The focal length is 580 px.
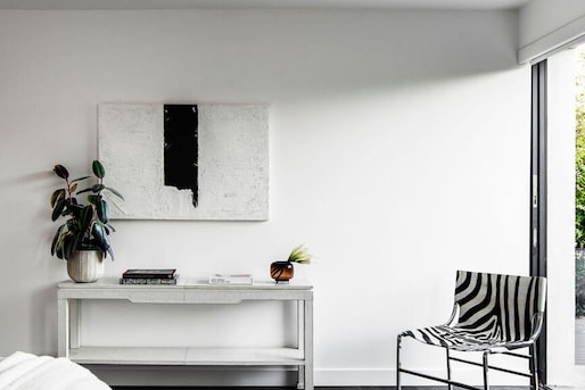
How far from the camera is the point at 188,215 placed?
12.7 ft

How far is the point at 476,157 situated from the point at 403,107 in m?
0.61

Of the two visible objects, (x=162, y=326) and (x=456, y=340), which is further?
(x=162, y=326)

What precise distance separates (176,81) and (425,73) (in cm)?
169

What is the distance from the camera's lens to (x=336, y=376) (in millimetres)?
3878

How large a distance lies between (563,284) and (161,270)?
264cm

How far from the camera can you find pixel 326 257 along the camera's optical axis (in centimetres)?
394

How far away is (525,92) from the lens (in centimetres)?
400

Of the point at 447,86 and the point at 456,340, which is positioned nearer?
the point at 456,340

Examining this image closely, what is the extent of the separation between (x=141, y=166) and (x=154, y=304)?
930 mm

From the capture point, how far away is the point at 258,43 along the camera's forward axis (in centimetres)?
397

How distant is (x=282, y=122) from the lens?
13.0 ft

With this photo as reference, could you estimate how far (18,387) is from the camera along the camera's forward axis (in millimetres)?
1838

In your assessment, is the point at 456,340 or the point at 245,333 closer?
the point at 456,340

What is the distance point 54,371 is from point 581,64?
3.45 m

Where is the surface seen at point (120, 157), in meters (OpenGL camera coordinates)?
(-1.15, 0.25, -3.87)

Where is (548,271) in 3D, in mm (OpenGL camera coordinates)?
(1700, -508, -3855)

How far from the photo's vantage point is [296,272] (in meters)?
3.91

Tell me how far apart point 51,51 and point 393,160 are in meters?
2.43

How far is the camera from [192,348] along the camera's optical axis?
3.83 meters

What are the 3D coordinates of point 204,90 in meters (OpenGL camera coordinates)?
(-0.60, 0.71, -3.95)
